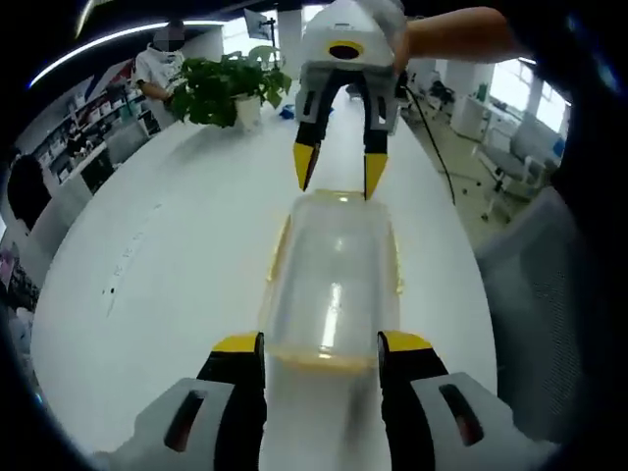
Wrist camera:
Query: What is the depth value of the green potted plant @ <234, 85>?
Result: 41.9 cm
Query: What is the depth value of the long white table @ <147, 294>?
Result: 22.2 cm
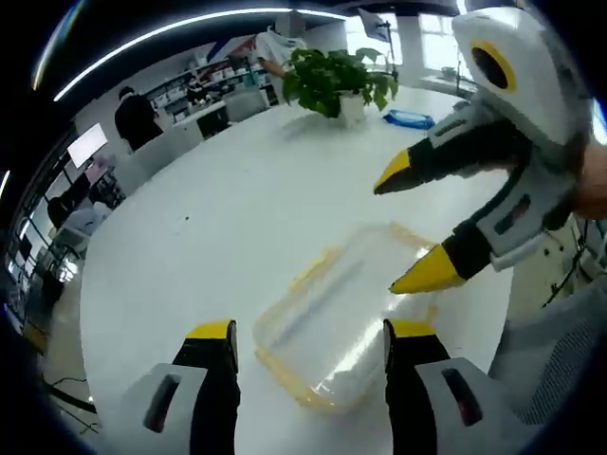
Query: What is the depth value of the potted plant @ <337, 81>?
Result: 46.5 cm
Query: What is the depth value of the point at <319, 138>?
Result: 56.8 cm
